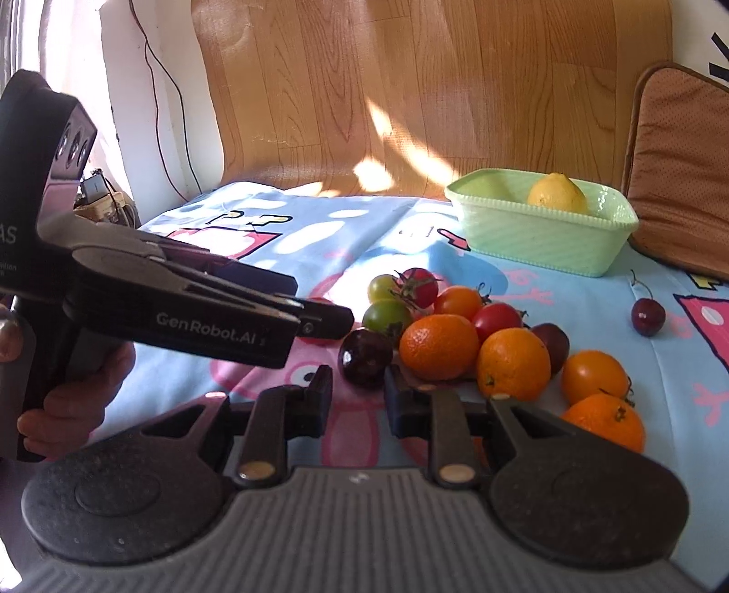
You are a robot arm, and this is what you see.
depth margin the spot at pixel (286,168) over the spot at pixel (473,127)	162 mm
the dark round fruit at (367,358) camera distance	157 mm
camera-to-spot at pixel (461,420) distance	77 mm
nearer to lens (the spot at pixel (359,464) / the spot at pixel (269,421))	the spot at pixel (269,421)
